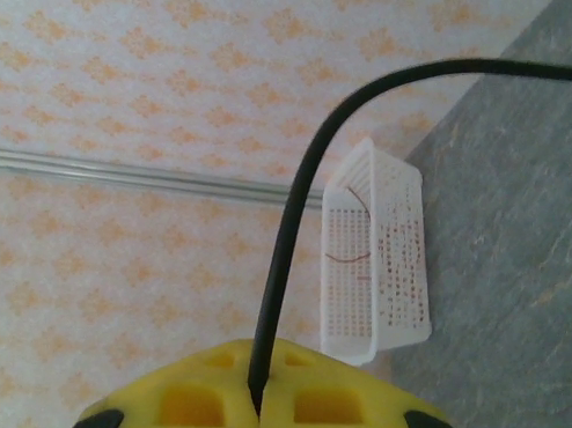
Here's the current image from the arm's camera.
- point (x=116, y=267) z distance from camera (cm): 84
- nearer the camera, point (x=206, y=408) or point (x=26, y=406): point (x=206, y=408)
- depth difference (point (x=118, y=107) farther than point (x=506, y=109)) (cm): 15
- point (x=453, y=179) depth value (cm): 67
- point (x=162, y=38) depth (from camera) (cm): 58
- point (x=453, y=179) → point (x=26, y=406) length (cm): 76
